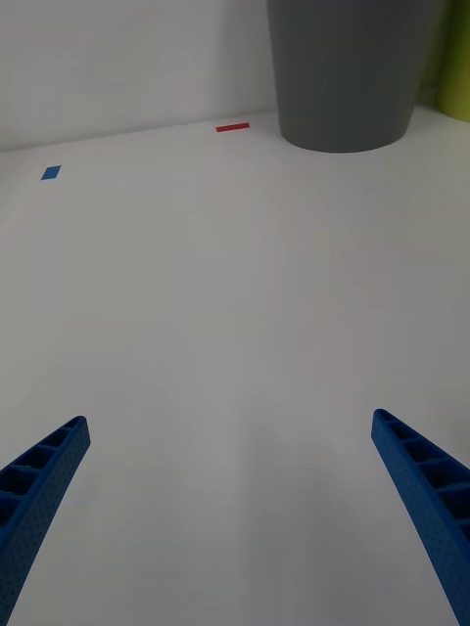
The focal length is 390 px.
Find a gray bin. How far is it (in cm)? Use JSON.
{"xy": [332, 74], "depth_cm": 38.0}
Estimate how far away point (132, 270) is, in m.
0.314
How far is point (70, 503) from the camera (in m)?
0.178
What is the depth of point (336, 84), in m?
0.386
